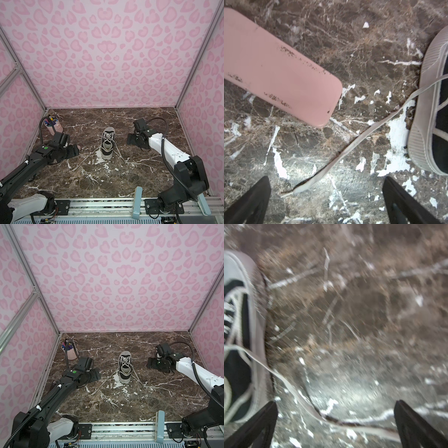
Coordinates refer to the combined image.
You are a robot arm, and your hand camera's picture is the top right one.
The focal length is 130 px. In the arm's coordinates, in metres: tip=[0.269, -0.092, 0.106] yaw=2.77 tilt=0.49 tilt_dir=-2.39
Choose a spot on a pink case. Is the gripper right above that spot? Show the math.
Pink case: at (267, 65)
Spot straight below the gripper: (308, 146)
Offset right in the picture ≈ -0.051 m
Offset up in the picture ≈ 0.098 m
Picture right, in the arm's axes = (cos(yaw), sin(yaw)) = (cos(2.77), sin(2.77)) = (-0.932, 0.363)
Picture up, in the arm's axes = (-sin(yaw), cos(yaw)) = (-0.363, -0.932)
Move = offset right · picture right + offset up · picture up = -0.051 · (-0.932, 0.363) + 0.098 · (-0.363, -0.932) = (0.012, -0.110) m
Goal = tip + move = (0.269, -0.092) + (0.012, -0.110) = (0.281, -0.202) m
Distance to move = √(0.012² + (-0.110)²) = 0.111 m
Lined up (within 0.02 m)? 0.111 ≥ 0.02, so no
